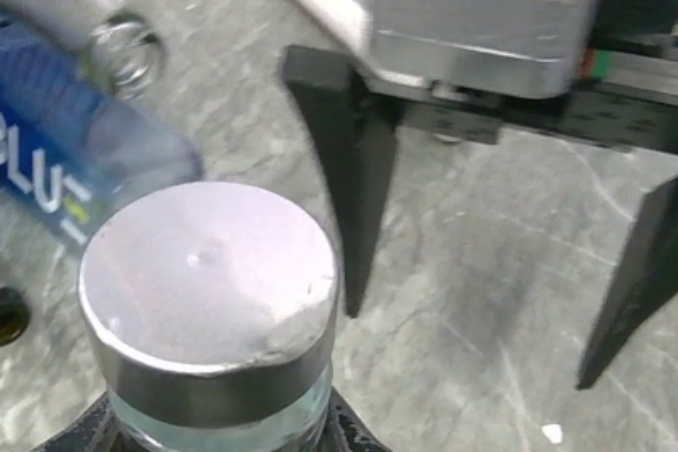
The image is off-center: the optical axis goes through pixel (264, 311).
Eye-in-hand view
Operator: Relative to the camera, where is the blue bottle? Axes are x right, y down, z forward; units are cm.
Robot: (-9.0, -7.6, 32.7)
